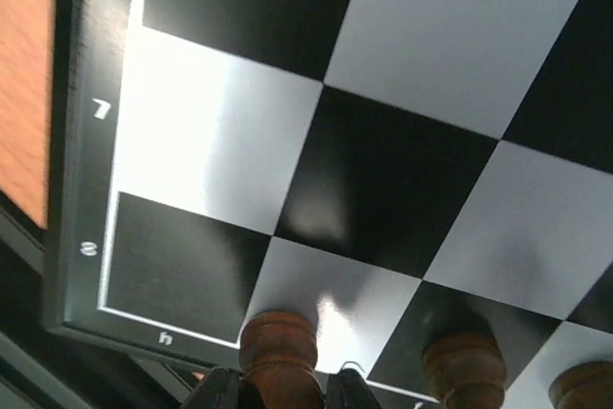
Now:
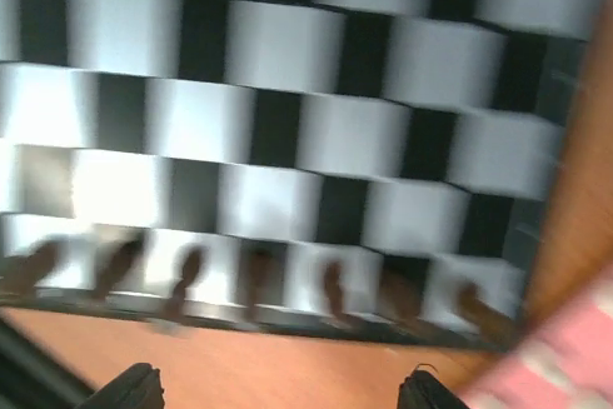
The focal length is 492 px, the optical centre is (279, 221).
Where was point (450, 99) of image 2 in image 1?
out of view
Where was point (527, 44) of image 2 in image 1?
out of view
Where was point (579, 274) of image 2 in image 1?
out of view
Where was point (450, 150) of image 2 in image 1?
out of view
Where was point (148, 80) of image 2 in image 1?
out of view
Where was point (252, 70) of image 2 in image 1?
out of view
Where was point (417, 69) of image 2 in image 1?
out of view
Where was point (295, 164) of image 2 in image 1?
out of view
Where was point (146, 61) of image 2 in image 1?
out of view
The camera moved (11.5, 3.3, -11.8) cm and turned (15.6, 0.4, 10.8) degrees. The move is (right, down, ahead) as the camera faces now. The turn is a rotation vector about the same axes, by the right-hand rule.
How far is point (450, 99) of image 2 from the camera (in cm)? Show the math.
In image 1: out of view, so can't triangulate
Estimated depth: about 19.6 cm
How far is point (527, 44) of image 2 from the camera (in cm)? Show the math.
In image 1: out of view, so can't triangulate
Estimated depth: about 19.0 cm
